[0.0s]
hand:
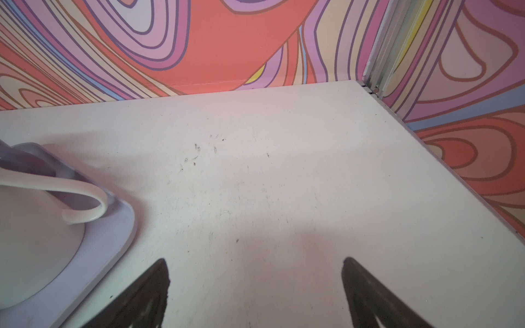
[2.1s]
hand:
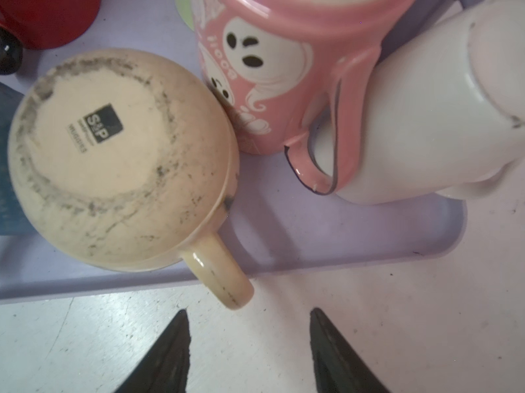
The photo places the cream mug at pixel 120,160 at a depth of 0.078 meters.
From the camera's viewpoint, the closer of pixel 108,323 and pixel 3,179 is pixel 3,179.
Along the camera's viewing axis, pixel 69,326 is 0.140 meters out.
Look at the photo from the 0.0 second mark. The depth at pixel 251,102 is 0.334 meters.
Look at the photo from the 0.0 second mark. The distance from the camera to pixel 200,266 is 0.158 meters.
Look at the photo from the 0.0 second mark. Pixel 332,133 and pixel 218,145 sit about 0.166 meters from each other.
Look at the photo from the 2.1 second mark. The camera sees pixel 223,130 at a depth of 0.102 meters.
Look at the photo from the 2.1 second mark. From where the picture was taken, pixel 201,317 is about 0.156 meters away.
